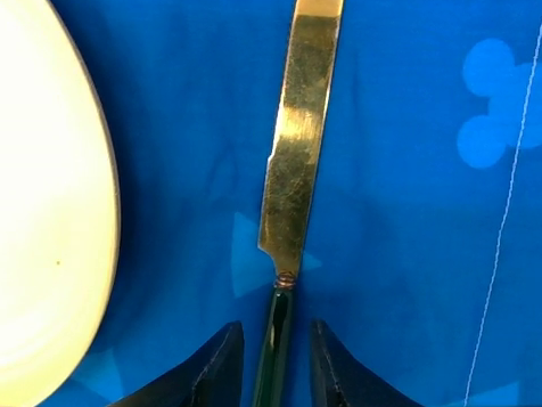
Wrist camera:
[INFO] L/R of the round yellow plate located at 22,205 w.r.t. gripper: Left
[INFO] fingertips to the blue cloth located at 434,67 along approach axis: 5.2 centimeters
[INFO] end effector lateral offset to the knife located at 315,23: 1.3 centimeters to the right
